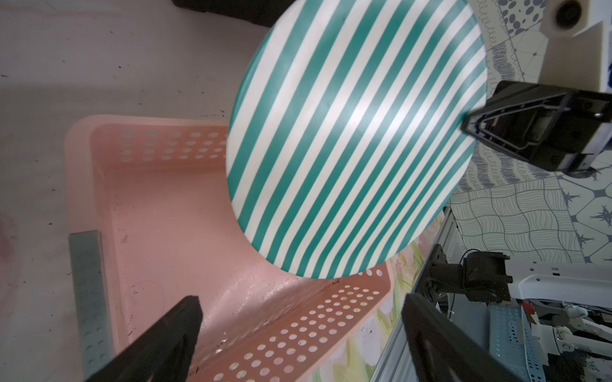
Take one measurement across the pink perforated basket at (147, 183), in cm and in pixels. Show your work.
Real size: about 23.5 cm
Opposite edges: (65, 145), (315, 366)
Apparent size = sqrt((315 - 65)^2 + (366 - 145)^2) = 334 px
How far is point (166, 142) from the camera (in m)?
0.17
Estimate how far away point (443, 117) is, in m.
0.17
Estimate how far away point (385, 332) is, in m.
0.38
